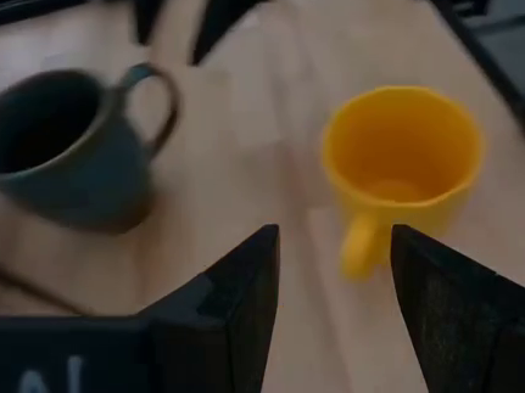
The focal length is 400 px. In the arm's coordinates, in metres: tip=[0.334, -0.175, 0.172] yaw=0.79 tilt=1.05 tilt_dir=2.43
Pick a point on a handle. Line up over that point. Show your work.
Handle: at (358, 254)
Going straight down, the gripper lands at: (356, 387)
Gap right in the image ≈ 0.007 m
Gap up in the image ≈ 0.046 m
Image right, in the arm's axes = (cos(yaw), sin(yaw)) = (cos(0.79), sin(0.79)) = (0.704, 0.710)
Image up, in the arm's axes = (-sin(yaw), cos(yaw)) = (-0.710, 0.704)
Move = gap right × image right + gap up × image up = 0.007 × (0.704, 0.710) + 0.046 × (-0.710, 0.704) = (-0.028, 0.037) m
Goal = tip + move = (0.334, -0.175) + (-0.028, 0.037) = (0.306, -0.138) m
Length of the move = √((-0.028)² + 0.037²) = 0.046 m
Lined up before the move (within 0.02 m)? 0.046 ≥ 0.02, so no
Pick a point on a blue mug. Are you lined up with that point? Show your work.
Blue mug: at (33, 130)
Going straight down, the gripper lands at: (356, 387)
Gap right in the image ≈ -0.226 m
Gap up in the image ≈ 0.158 m
Image right, in the arm's axes = (cos(yaw), sin(yaw)) = (cos(0.79), sin(0.79)) = (0.704, 0.710)
Image up, in the arm's axes = (-sin(yaw), cos(yaw)) = (-0.710, 0.704)
Move = gap right × image right + gap up × image up = -0.226 × (0.704, 0.710) + 0.158 × (-0.710, 0.704) = (-0.271, -0.049) m
Goal = tip + move = (0.334, -0.175) + (-0.271, -0.049) = (0.063, -0.224) m
Length of the move = √((-0.271)² + (-0.049)²) = 0.275 m
Lined up (within 0.02 m)? 0.275 ≥ 0.02, so no
